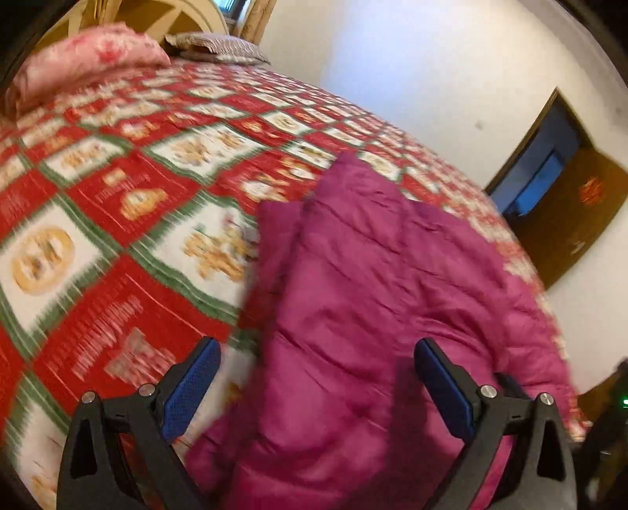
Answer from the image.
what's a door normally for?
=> Closing off or entering a room
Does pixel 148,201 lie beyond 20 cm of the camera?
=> No
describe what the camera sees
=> A puffy magenta garment lies on a bed with a red, white and green patterned cover, with the gripper's jaws in front and a white wall and brown door behind.
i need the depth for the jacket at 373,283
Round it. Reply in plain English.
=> Looking through the camera, the jacket at 373,283 is about 13 cm away.
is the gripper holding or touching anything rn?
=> Nothing visible between the open jaws; can't tell if they're touching the fabric
